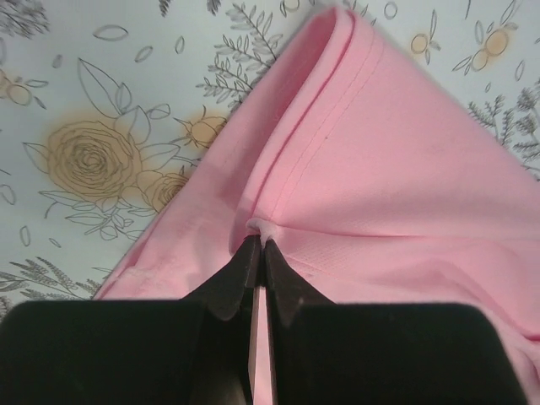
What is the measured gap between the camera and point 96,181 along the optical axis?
160 millimetres

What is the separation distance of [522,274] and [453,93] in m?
0.171

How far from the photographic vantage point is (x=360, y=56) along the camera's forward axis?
0.145 meters

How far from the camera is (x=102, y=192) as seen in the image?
16.3 centimetres

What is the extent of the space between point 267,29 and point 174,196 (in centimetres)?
9.0

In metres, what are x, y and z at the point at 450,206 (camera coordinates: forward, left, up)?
(0.198, -0.113, 0.000)

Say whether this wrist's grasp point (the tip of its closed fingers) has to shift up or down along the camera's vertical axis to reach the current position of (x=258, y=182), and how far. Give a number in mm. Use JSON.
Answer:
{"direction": "up", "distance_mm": 29}

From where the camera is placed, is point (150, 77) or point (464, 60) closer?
point (150, 77)

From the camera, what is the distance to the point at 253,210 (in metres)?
0.161

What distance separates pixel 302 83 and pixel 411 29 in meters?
0.056

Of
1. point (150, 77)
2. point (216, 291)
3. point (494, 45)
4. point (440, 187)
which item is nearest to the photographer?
point (216, 291)

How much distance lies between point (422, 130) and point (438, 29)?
4.8cm

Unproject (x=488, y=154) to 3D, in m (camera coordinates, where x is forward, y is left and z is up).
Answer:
(0.190, -0.131, 0.029)

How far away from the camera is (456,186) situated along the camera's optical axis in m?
0.193

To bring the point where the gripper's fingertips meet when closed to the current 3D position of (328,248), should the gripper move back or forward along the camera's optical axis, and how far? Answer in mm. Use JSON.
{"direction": "forward", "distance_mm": 35}

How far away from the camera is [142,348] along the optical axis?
0.030m

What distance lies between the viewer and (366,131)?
0.168 m

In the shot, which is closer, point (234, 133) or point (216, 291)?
point (216, 291)

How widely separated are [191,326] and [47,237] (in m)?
0.174

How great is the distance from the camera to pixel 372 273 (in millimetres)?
206

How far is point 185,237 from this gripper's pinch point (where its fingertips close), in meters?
0.049

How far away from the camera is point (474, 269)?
236 mm

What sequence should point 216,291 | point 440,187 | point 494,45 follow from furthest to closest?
point 440,187
point 494,45
point 216,291

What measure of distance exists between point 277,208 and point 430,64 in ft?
0.338

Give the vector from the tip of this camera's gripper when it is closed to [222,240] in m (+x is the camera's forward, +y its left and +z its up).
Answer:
(0.029, 0.021, -0.001)

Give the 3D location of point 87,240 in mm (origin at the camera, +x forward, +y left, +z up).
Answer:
(176, 94, -19)

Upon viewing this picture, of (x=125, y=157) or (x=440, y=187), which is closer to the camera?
(x=125, y=157)
